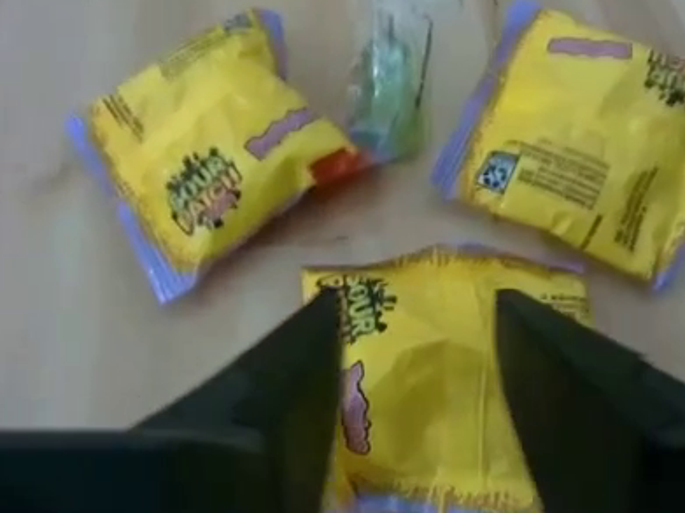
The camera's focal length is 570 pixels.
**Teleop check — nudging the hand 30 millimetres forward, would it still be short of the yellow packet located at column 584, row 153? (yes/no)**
yes

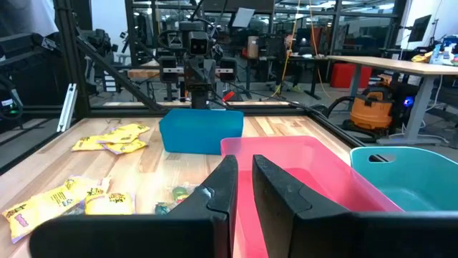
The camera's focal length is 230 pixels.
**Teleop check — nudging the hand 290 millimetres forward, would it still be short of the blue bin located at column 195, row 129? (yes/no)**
yes

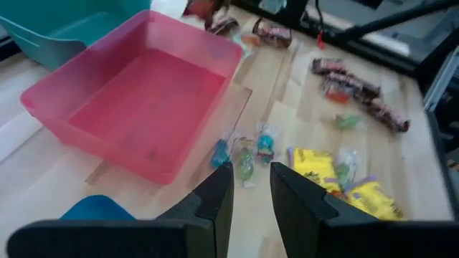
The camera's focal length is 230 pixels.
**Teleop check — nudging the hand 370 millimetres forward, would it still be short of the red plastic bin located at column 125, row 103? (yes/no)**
no

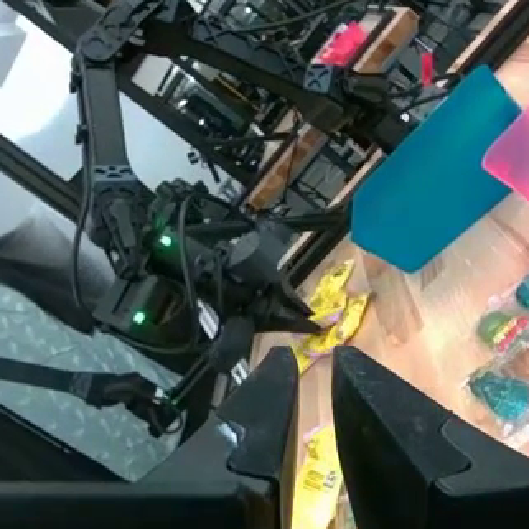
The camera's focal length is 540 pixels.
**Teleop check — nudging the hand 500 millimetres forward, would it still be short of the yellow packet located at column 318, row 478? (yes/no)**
no

